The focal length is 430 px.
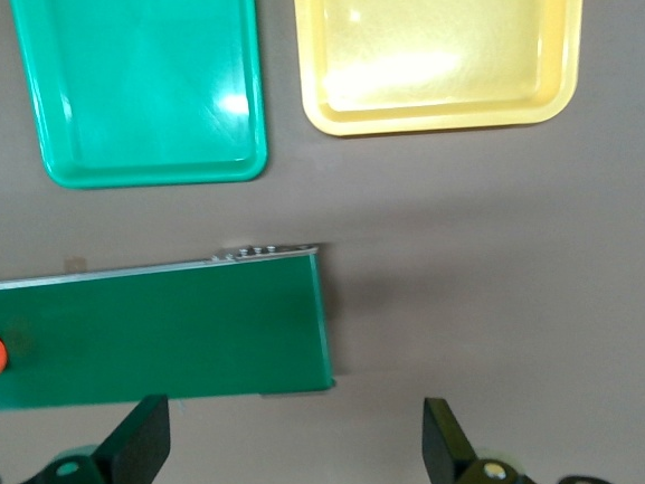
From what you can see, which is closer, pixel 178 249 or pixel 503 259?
pixel 503 259

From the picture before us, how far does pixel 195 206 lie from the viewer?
504 mm

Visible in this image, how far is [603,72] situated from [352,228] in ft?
0.985

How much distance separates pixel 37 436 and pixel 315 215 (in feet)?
1.656

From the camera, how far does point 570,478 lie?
9.8cm

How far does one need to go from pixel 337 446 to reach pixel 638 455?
375 mm

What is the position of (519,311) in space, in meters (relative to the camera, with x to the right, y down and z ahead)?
(0.228, 0.080, 0.495)

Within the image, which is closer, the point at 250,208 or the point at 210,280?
the point at 210,280

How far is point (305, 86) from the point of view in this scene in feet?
1.442

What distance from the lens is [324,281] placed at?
1.671 feet

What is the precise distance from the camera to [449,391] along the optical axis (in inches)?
20.69

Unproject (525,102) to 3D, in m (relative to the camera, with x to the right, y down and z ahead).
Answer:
(0.207, -0.142, 0.437)

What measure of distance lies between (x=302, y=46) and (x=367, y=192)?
0.164m

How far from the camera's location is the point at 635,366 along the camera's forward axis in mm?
496

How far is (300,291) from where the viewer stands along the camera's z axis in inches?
17.45

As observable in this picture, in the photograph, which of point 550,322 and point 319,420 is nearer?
point 550,322

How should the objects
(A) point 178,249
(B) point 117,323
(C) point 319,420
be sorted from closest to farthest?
1. (B) point 117,323
2. (A) point 178,249
3. (C) point 319,420

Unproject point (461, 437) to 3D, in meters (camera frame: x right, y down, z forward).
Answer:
(0.039, 0.055, 0.120)

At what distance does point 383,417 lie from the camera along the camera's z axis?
0.542 meters

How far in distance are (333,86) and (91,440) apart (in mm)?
566

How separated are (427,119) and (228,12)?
0.234m

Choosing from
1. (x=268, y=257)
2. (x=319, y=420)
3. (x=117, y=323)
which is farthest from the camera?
(x=319, y=420)

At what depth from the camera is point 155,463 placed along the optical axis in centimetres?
13.8
